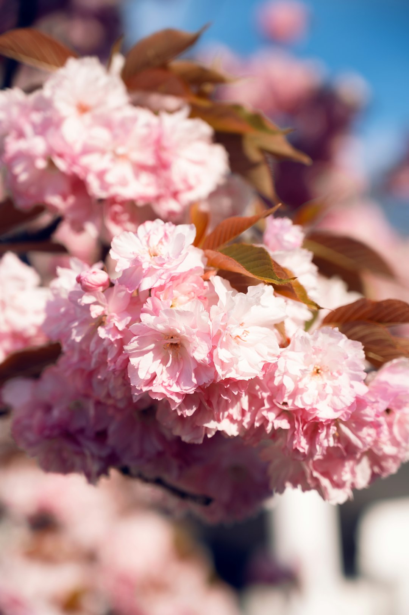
(1) I'm trying to figure out if the brown branch at pixel (168, 487) or point (155, 241) is closer to the camera. Which?
Solution: Point (155, 241).
(2) is point (317, 435) more distant from the lens than the pink cherry blossom at pixel (186, 163)
Solution: Nope.
(3) Distance, the reddish-brown leaf at pixel (344, 256) to the pink cherry blossom at pixel (186, 163)?
Solution: Approx. 9.4 centimetres.
(4) Tell me the distance from the camera to the reddish-brown leaf at pixel (344, 256).
Solution: Approx. 42.4 centimetres.
(5) What distance separates point (354, 257) from the camera?
Solution: Approx. 42.4 centimetres.
(6) Could you estimate how far point (109, 90) is from the camera?
Solution: Approx. 39.6 centimetres.
